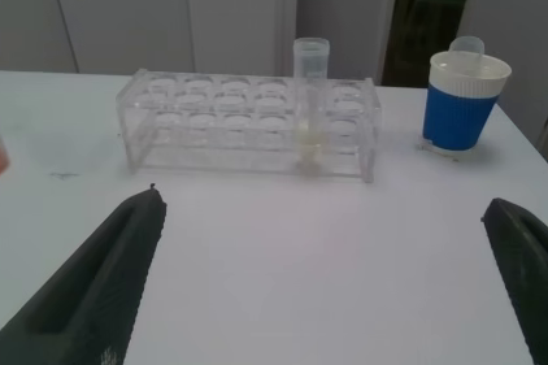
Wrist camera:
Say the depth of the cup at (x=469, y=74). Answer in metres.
0.408

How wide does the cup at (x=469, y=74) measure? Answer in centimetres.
6.9

